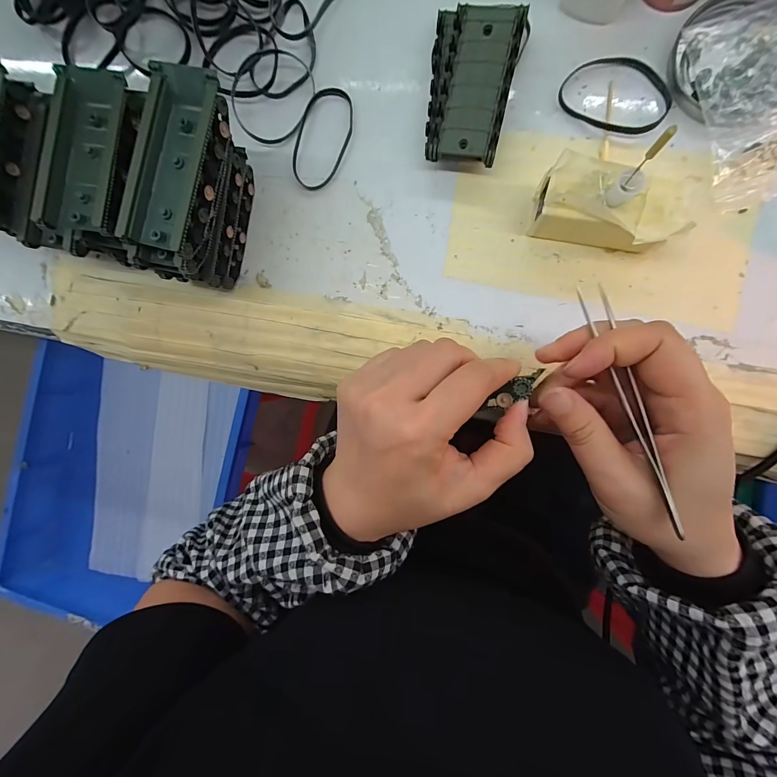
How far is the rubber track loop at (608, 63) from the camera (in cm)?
22.9
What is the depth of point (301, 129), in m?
0.250
